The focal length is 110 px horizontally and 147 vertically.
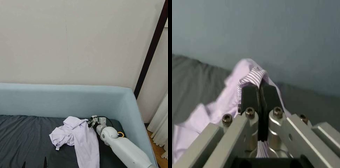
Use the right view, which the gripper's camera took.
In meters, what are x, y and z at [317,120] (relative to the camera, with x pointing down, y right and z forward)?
(0.080, 0.178, 0.349)

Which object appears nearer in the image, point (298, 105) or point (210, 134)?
point (210, 134)

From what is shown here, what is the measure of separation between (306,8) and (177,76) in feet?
2.109

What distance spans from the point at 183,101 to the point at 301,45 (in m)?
0.491

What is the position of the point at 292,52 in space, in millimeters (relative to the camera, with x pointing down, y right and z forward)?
(-78, 119, 386)

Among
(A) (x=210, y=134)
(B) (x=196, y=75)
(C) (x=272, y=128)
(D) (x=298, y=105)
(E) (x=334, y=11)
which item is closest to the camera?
(A) (x=210, y=134)

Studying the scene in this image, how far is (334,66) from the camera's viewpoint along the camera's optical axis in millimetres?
352

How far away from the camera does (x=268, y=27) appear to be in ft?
1.240

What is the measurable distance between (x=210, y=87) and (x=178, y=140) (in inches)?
7.96

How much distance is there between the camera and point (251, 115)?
0.300 feet

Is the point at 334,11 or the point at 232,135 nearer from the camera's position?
the point at 232,135

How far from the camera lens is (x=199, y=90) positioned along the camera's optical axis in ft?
1.627

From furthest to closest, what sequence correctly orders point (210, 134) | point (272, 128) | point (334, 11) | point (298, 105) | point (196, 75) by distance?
point (196, 75)
point (298, 105)
point (334, 11)
point (272, 128)
point (210, 134)

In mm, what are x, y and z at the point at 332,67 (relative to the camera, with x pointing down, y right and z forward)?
(-36, 224, 356)

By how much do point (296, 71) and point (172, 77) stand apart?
24.82 inches

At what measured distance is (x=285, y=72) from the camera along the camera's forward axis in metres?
0.440

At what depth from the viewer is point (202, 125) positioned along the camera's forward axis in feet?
1.151

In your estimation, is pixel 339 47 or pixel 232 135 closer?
pixel 232 135

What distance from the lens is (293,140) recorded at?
0.076 m

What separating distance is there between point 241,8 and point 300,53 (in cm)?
22.4

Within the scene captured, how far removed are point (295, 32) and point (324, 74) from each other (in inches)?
5.37

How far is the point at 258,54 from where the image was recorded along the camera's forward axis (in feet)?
1.491

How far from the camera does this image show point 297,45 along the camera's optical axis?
367 mm
